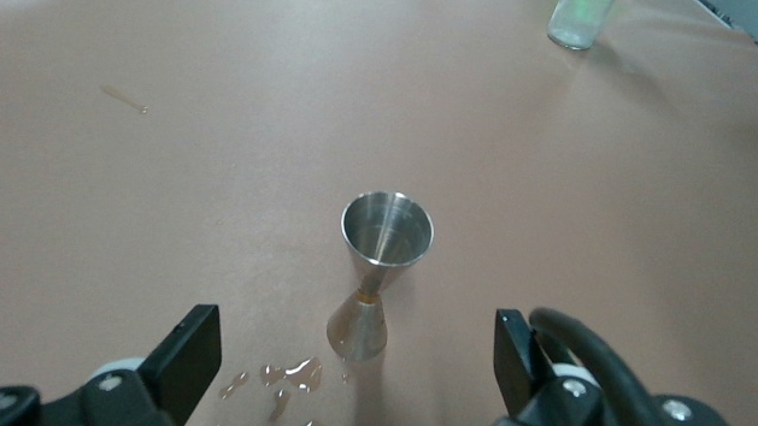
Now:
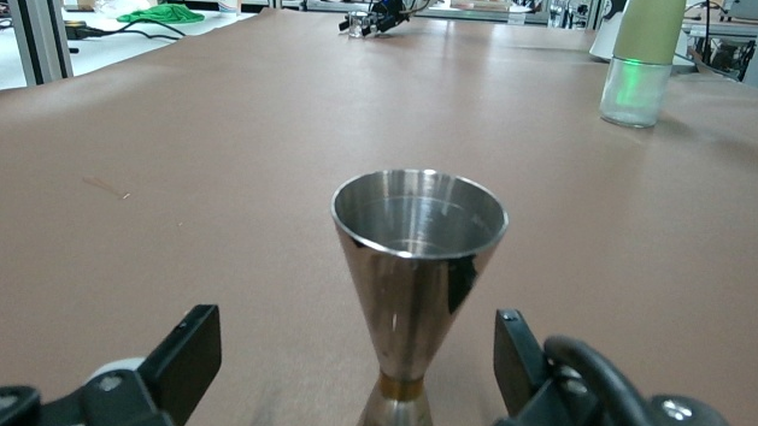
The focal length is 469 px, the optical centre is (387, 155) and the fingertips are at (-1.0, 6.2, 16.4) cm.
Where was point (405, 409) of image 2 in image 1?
[371, 309]
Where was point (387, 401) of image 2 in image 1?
[358, 302]
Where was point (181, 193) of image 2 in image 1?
[191, 109]
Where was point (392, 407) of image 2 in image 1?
[361, 305]
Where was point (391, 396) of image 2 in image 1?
[361, 300]
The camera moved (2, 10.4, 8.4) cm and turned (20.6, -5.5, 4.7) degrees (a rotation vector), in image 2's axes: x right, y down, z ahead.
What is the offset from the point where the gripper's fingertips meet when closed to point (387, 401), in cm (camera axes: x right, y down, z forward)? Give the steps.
Same point in image 1: (358, 302)
Lens distortion: small
Without the rotation = (358, 302) rotated by (-20.6, 5.5, -4.7) degrees = (425, 522)
Disparity in y = 522 - 401 = 121 px
Pixels from centre = 522 - 155 = 367 px
Depth = (focal length × move down - pixels from centre × move ahead) / disparity = (469 × 10.4 - 367 × 8.4) / 121 = (4877.6 - 3082.8) / 121 = 1794.8 / 121 = 14.8 cm
Right of the camera = (x - centre x) × depth / focal length = (387 - 387) × 14.8 / 469 = 0.0 cm
Down from the camera = (y - centre y) × depth / focal length = (401 - 155) × 14.8 / 469 = 7.8 cm
From the fingertips = (right, down, depth) - fingertips = (0.0, 7.8, 14.8) - (-1.0, 6.2, 16.4) = (1.0, 1.6, -1.6) cm
Between the fingers? maybe
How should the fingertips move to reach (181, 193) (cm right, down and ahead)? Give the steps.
Same point in image 1: (191, 109)
Lens distortion: small
Without the rotation = (191, 109) rotated by (-20.6, 5.5, -4.7) degrees = (240, 294)
Disparity in y = 294 - 193 = 101 px
Pixels from centre = 294 - 155 = 139 px
Depth = (focal length × move down - pixels from centre × move ahead) / disparity = (469 × 10.4 - 139 × 8.4) / 101 = (4877.6 - 1167.6) / 101 = 3710 / 101 = 36.7 cm
Right of the camera = (x - centre x) × depth / focal length = (181 - 387) × 36.7 / 469 = -16.1 cm
Down from the camera = (y - centre y) × depth / focal length = (193 - 155) × 36.7 / 469 = 3.0 cm
From the fingertips = (right, down, depth) - fingertips = (-16.1, 3.0, 36.7) - (-1.0, 6.2, 16.4) = (-15.1, -3.2, 20.3) cm
Between the fingers? no
